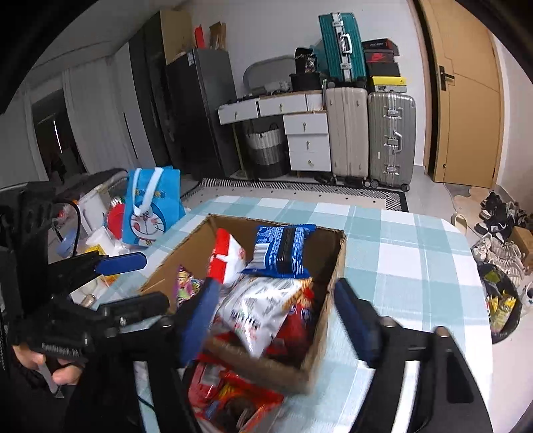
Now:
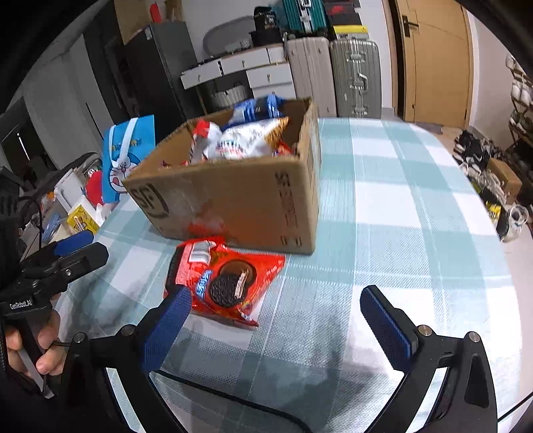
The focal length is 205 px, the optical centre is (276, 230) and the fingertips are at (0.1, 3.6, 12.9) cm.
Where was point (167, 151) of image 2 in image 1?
[186, 250]
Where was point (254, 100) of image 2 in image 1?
[280, 235]
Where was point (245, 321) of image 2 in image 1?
out of view
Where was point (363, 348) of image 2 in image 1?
out of view
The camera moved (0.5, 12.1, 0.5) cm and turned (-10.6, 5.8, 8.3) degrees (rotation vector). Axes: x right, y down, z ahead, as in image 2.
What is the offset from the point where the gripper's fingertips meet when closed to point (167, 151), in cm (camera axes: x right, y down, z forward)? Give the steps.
In image 1: (186, 250)
Lens distortion: too large to triangulate
Estimated depth ≈ 25.6 cm
Right of the camera ≈ -16.1 cm
Down from the camera ≈ -11.6 cm
From the fingertips = (right, down, depth) - fingertips = (-16.1, -11.6, 25.6) - (0.1, 3.6, 12.9) = (-16.2, -15.2, 12.7) cm
Between the fingers? no
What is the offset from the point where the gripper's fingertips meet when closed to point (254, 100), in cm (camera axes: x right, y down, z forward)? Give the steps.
In image 1: (280, 235)
Lens distortion: too large to triangulate
Estimated depth ≈ 20.8 cm
Right of the camera ≈ -2.6 cm
Down from the camera ≈ -15.5 cm
From the fingertips = (right, down, depth) - fingertips = (-2.6, -15.5, 20.8) - (0.1, 3.6, 12.9) = (-2.7, -19.1, 7.9) cm
Between the fingers? no
